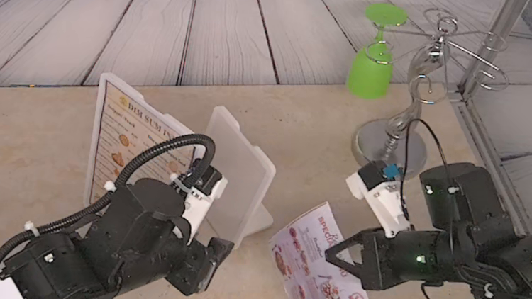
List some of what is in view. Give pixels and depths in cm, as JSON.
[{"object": "green plastic wine glass", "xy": [370, 69], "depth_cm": 102.4}]
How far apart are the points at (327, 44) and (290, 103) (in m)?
0.152
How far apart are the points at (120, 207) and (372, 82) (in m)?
0.710
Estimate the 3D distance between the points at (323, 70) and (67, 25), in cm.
58.8
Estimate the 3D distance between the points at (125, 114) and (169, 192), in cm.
33.6
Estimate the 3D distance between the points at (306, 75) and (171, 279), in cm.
75.9
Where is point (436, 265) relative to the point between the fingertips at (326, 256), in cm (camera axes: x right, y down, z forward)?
9.0, -1.8, -11.9
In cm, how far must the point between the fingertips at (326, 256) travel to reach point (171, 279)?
22.1
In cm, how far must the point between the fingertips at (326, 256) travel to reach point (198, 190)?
23.2
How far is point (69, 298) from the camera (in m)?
0.465
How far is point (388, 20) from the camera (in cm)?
95.6
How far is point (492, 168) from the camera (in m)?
1.134
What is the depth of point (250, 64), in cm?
122.3
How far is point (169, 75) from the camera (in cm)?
124.7
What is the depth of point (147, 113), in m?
0.815
